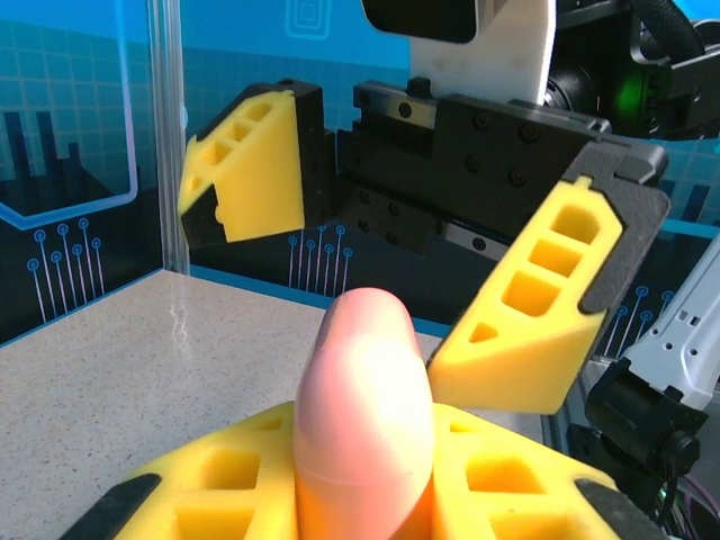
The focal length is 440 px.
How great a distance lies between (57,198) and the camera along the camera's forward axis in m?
0.645

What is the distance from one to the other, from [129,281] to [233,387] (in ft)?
1.307

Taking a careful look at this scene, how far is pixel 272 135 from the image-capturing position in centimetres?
15.6

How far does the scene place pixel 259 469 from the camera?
0.063 metres

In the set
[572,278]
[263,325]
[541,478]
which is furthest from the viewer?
[263,325]

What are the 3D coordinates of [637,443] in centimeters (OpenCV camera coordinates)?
(24.4, 15.4, 38.1)

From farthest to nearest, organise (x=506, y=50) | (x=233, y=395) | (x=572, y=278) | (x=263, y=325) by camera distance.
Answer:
1. (x=263, y=325)
2. (x=233, y=395)
3. (x=506, y=50)
4. (x=572, y=278)

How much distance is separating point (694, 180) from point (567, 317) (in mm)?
687

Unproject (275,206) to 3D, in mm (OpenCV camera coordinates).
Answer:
(-33, -25, 172)

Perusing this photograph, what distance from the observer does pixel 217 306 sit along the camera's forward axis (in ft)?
2.456

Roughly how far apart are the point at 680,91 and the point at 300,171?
0.178 m

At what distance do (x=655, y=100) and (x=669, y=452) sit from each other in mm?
317

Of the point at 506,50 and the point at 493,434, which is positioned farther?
the point at 506,50

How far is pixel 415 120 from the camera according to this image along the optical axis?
168 millimetres

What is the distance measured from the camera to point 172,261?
89.3 cm

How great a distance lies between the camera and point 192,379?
563 millimetres

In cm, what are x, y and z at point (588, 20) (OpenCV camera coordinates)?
(10.0, -10.8, 18.9)

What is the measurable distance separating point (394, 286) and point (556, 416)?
34.1 cm

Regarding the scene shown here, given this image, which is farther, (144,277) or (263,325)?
(144,277)

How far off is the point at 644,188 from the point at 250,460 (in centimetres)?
10.6

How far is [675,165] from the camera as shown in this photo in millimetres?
613

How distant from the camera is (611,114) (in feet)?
0.721

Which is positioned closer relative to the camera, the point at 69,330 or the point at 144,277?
the point at 69,330
